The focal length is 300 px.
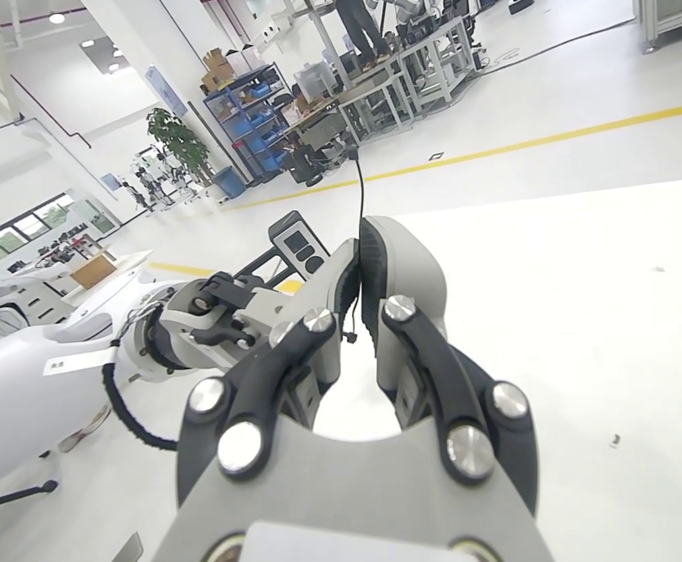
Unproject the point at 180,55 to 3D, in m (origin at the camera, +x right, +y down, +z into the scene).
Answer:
(-2.565, -3.627, 4.477)

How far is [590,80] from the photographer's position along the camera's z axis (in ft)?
6.751

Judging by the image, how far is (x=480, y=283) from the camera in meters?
0.445

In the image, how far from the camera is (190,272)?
3.448 m

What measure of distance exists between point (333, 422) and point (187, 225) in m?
5.629

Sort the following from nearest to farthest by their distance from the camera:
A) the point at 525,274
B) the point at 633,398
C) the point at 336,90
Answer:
the point at 633,398
the point at 525,274
the point at 336,90

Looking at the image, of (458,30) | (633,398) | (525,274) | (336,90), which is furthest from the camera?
(336,90)

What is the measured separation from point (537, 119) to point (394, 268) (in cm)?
277.7

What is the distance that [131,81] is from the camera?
5.687m

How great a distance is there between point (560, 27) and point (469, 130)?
2475mm

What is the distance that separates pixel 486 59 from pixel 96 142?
22.616 feet

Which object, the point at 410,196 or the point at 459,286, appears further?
the point at 410,196

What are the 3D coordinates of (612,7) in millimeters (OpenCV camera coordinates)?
(3090, -3103, 2813)

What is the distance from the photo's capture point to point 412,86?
346.8 centimetres

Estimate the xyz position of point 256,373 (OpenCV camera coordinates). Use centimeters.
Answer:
(-1.9, 2.1, 7.5)

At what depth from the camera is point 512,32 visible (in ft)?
12.811

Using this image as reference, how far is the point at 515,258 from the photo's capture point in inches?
17.31

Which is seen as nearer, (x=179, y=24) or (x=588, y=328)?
(x=588, y=328)

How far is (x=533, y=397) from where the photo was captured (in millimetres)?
313

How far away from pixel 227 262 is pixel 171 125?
352.7cm

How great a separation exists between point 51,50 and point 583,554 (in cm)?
829.5

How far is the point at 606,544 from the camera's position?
23.1 cm

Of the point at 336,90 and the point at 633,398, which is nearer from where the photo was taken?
the point at 633,398
